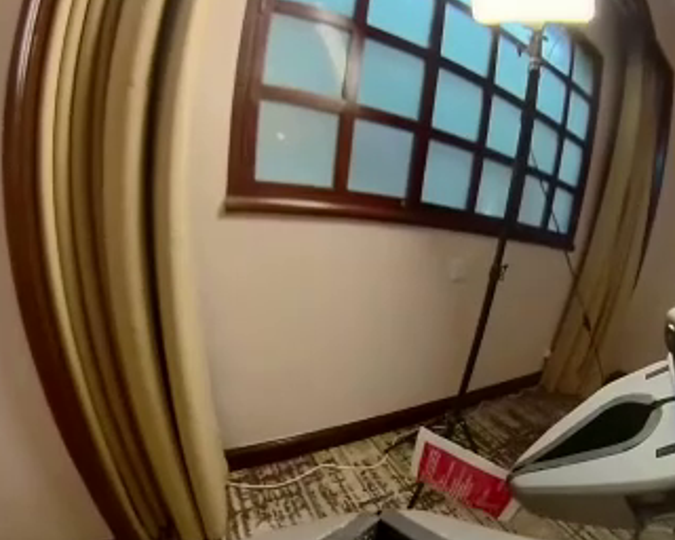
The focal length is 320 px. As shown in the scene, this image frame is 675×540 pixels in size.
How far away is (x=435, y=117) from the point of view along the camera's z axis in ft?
3.577

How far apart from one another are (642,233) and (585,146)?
63.3 centimetres

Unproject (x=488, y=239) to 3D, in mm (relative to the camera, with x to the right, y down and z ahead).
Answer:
(628, -150, 1277)

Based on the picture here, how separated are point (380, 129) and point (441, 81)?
0.318 m

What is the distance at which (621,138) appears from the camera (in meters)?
1.494

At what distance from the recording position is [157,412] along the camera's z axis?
0.605 m

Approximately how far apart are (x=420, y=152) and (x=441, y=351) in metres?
0.811

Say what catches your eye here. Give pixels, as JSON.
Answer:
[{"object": "thin red packet", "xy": [465, 471]}]

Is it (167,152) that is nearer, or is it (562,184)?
(167,152)

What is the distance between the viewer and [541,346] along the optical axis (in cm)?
168.2

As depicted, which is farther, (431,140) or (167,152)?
(431,140)

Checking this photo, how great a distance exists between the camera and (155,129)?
1.800 feet

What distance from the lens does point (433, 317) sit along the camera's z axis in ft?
4.077

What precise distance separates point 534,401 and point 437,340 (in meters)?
0.912

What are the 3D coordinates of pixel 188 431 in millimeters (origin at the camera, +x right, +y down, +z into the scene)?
(-351, 350, 636)

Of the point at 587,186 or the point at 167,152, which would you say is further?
the point at 587,186

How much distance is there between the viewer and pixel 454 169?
117.3 cm

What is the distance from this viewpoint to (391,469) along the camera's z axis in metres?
1.053
